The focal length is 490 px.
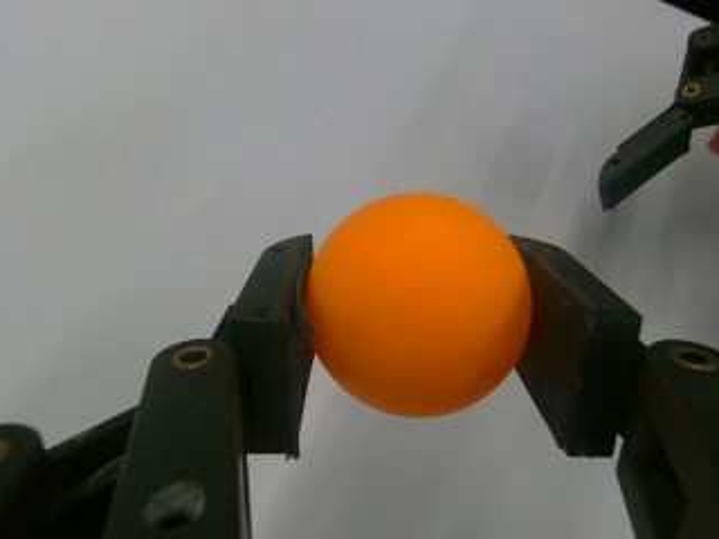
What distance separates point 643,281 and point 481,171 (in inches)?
3.59

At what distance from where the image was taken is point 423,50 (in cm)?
26.6

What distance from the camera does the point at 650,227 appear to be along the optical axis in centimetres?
24.0

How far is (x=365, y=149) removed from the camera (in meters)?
0.231

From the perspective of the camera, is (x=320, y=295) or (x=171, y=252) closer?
(x=320, y=295)

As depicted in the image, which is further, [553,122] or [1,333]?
[553,122]

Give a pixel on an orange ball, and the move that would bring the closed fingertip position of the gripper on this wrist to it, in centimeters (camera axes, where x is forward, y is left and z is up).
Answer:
[419,302], offset (-3.2, 0.0, 0.1)

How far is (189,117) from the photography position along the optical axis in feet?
0.728

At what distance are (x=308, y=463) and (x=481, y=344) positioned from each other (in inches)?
4.30

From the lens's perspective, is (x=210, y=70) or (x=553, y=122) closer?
(x=210, y=70)

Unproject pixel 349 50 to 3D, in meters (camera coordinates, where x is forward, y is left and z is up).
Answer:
(0.256, 0.005, 0.116)

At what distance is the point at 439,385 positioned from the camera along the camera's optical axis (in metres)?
0.083

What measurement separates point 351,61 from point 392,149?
0.058 metres

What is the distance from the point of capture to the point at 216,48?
9.52 inches

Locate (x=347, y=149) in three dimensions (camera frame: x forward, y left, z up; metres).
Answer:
(0.230, 0.006, 0.057)

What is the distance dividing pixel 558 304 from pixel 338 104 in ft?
0.608

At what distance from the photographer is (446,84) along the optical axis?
25.8 cm

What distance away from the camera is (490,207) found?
9.04 inches
